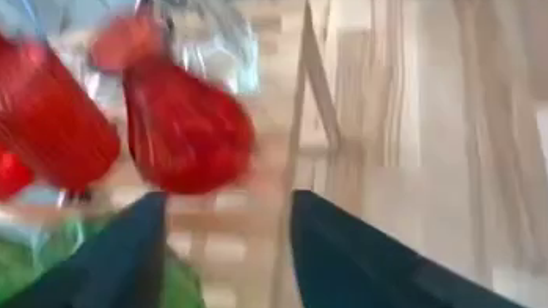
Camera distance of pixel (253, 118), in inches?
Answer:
Its depth is about 12.0 inches.
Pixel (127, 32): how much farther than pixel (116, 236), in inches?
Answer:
Just about 5.4 inches.
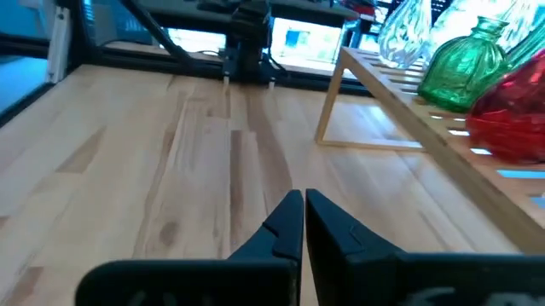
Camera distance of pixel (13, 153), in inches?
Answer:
Its depth is about 14.0 inches.
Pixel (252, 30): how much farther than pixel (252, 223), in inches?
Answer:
Just about 10.6 inches.
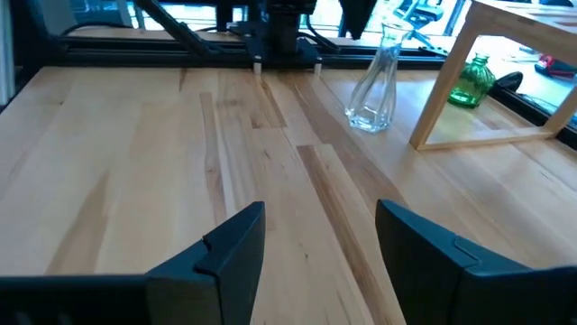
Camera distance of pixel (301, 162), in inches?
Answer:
Its depth is about 12.8 inches.
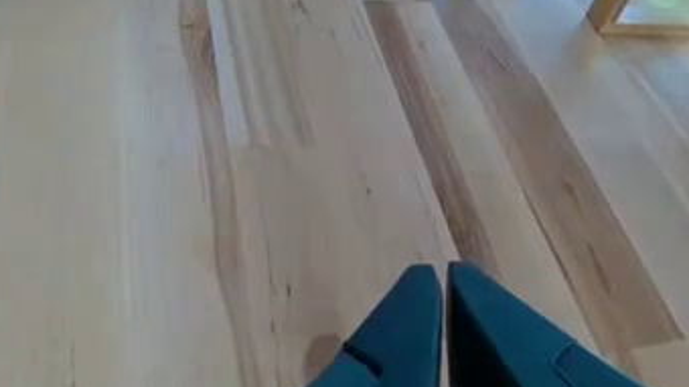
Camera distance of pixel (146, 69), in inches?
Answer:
Its depth is about 12.2 inches.
